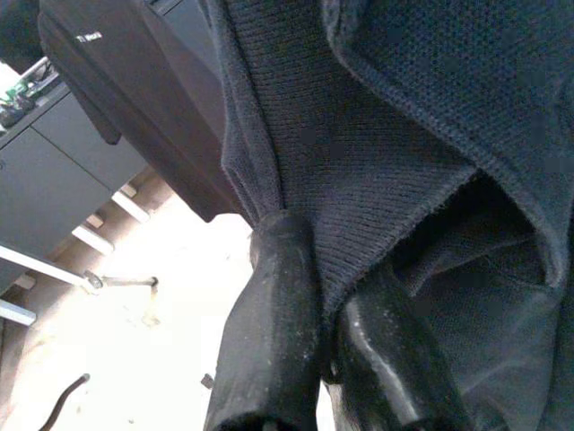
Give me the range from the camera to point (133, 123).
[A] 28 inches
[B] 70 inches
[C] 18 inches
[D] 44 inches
[A]
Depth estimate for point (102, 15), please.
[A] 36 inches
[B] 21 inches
[B]
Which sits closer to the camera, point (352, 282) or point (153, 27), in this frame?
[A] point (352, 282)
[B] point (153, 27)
[A]
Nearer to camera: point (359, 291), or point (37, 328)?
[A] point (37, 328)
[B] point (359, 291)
[B]
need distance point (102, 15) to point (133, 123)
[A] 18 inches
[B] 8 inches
[B]
